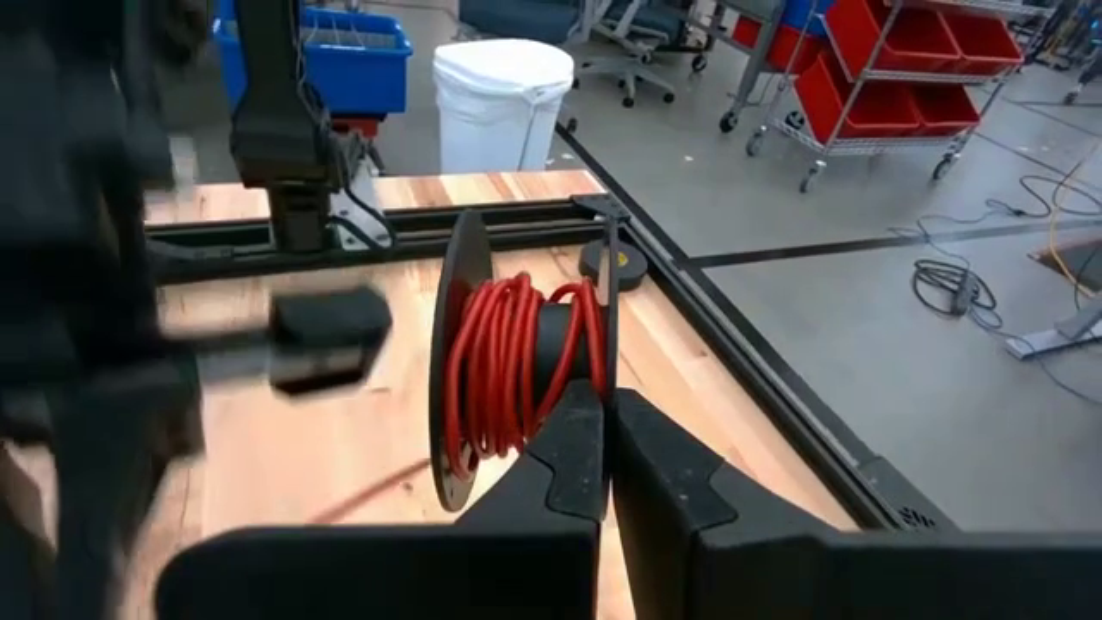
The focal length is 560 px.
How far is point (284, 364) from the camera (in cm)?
18.1
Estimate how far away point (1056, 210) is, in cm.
322.5
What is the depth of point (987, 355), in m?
2.027
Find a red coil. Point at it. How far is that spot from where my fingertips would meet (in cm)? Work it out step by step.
Where the fingertips would meet: pixel (608, 407), depth ≈ 10.9 cm
Red coil: pixel (495, 419), depth ≈ 12.4 cm
Ahead = object depth − fingertip depth = 12.4 − 10.9 = 1.5 cm
Right of the fingertips ≈ -2.4 cm
Down from the fingertips ≈ 0.5 cm
Straight-line distance = √(ahead² + right² + down²) = √(1.5² + (-2.4)² + 0.5²) = 2.9 cm
